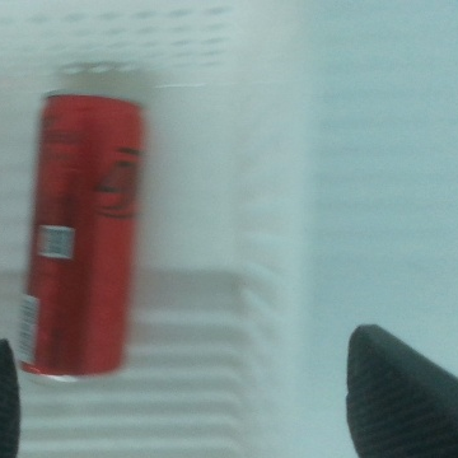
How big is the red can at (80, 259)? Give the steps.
True size ≈ 12.7 cm
Edges: (71, 376), (95, 96)
Apparent size = √((95 − 71)² + (376 − 96)²) = 281 px
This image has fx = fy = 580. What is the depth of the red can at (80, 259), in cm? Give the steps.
Depth = focal length × true size ÷ apparent size = 580 × 12.7 ÷ 281 = 26.2 cm
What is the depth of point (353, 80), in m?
0.34
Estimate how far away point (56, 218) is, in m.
0.26
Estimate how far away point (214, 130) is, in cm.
33.1
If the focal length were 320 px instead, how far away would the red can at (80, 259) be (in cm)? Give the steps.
Depth = focal length × true size ÷ apparent size = 320 × 12.7 ÷ 281 = 14.5 cm
